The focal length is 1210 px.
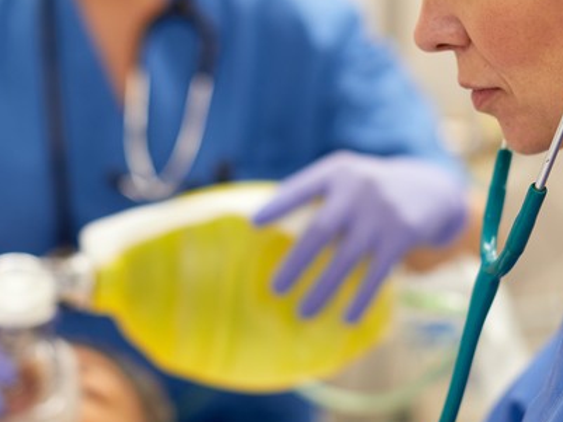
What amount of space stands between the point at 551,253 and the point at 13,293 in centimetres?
134

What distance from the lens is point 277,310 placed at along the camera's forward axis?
1.46 metres

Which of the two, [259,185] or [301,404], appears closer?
[259,185]

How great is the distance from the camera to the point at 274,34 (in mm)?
1713

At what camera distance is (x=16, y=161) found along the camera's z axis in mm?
1667

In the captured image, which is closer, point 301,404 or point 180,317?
point 180,317

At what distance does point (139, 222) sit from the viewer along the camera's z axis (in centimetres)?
135

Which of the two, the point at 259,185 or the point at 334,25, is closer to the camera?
the point at 259,185

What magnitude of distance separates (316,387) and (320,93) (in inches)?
16.5

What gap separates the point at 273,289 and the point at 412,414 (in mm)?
928

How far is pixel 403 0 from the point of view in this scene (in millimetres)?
2478

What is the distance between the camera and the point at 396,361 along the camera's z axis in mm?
2225

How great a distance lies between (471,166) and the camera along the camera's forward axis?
232 cm

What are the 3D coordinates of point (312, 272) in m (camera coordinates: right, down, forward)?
(0.04, 0.07, 1.44)

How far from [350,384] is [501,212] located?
1.41m

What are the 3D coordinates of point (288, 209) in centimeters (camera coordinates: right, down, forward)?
(1, 0, 137)

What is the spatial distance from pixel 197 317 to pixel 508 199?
1.49 feet

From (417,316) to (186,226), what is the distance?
0.70m

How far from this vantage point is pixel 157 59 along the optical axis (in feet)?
5.59

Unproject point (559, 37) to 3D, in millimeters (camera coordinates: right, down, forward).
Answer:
(180, -113, 781)

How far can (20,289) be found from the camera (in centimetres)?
123
